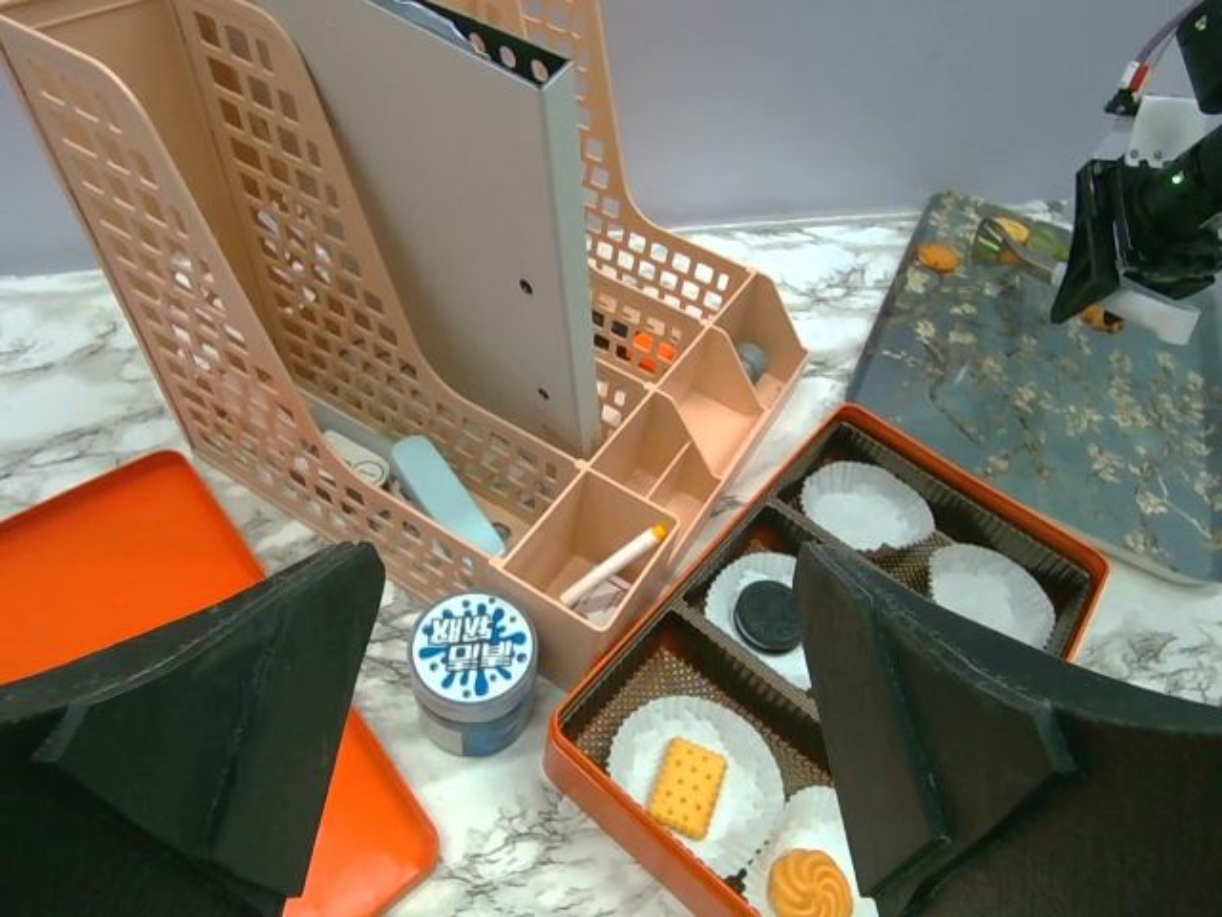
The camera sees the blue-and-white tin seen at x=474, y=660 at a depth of 367 millimetres.
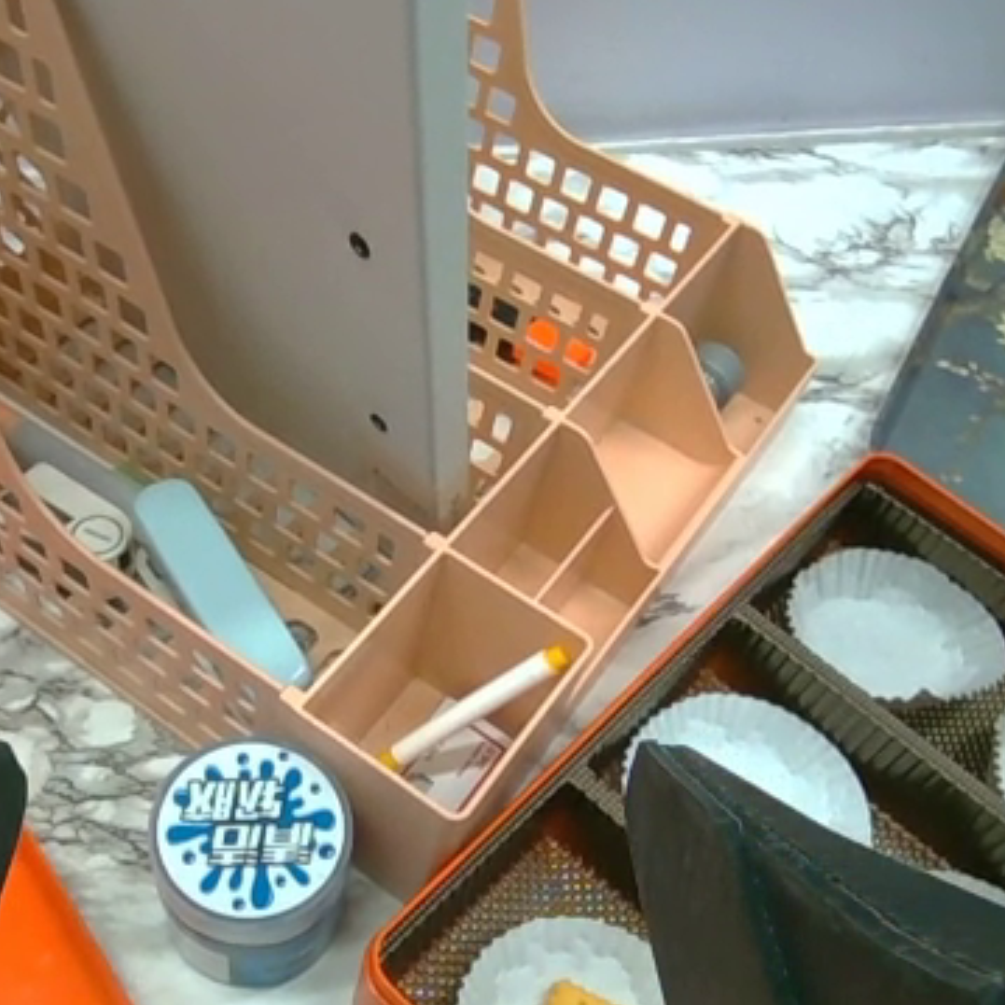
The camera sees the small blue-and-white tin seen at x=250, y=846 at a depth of 340 millimetres.
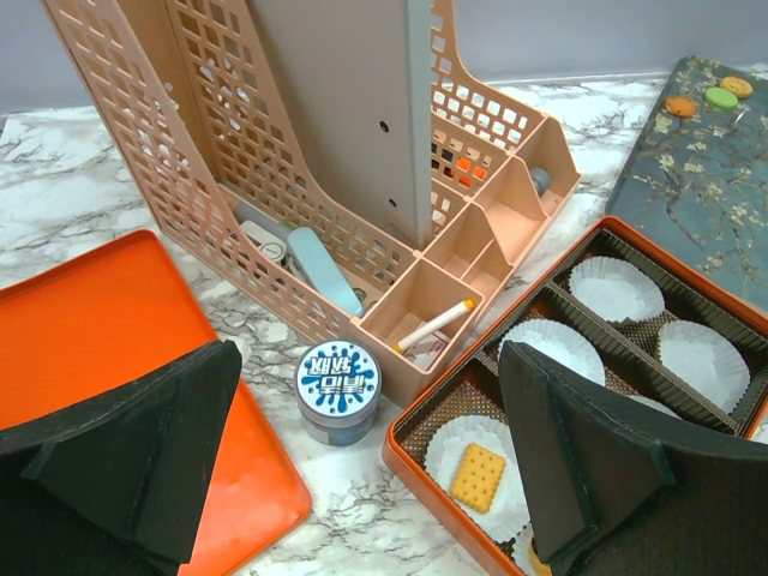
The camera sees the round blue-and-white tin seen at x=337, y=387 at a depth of 338 millimetres.
